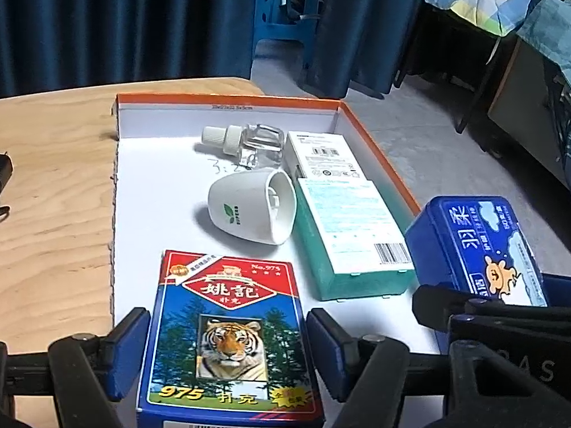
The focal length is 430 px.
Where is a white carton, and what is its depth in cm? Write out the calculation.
Position in the image: (325, 164)
Endpoints: (285, 154), (356, 159)
Size in pixels = √((356 − 285)² + (159 − 154)²) = 71 px
Physical size ≈ 6.7 cm
Distance = focal length × physical size / size in pixels = 430 × 6.7 / 71 = 40.6 cm
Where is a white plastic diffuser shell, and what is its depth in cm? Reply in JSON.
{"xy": [251, 209], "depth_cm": 29.3}
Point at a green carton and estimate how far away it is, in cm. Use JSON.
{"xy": [351, 238], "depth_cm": 29.8}
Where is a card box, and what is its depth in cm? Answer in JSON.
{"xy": [228, 337], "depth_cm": 14.4}
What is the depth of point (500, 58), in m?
1.214
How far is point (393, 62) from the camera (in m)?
1.397
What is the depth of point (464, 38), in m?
1.559
